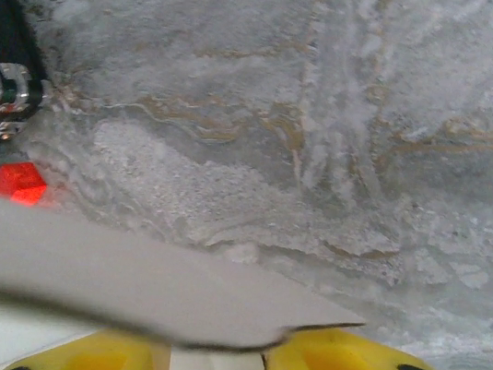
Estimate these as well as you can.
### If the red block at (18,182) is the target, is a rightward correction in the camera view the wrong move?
yes

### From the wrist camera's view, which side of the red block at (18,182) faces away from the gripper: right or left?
left

